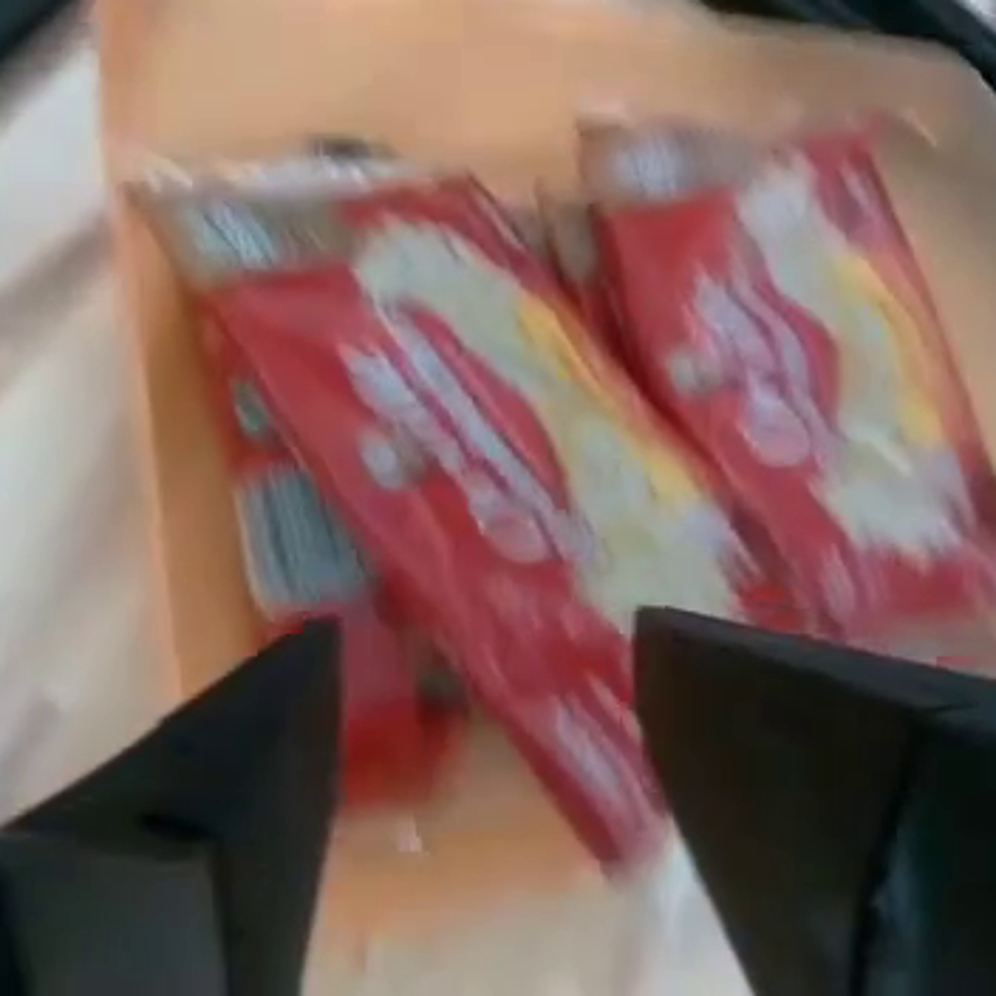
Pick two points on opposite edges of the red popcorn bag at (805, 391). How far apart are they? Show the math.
Physical span ≈ 13.3 cm
Edge pixels: (712, 135), (893, 632)
Span in pixels = √((893 - 712)² + (632 - 135)²) = 529 px
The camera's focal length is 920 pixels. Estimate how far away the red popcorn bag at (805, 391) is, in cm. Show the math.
Depth = focal length · physical span / span in pixels = 920 · 13.3 / 529 = 23.1 cm
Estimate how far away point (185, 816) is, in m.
0.063
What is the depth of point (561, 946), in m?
0.243
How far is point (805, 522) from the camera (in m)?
0.205
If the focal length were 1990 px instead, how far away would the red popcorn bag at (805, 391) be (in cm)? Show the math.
Depth = focal length · physical span / span in pixels = 1990 · 13.3 / 529 = 50.0 cm
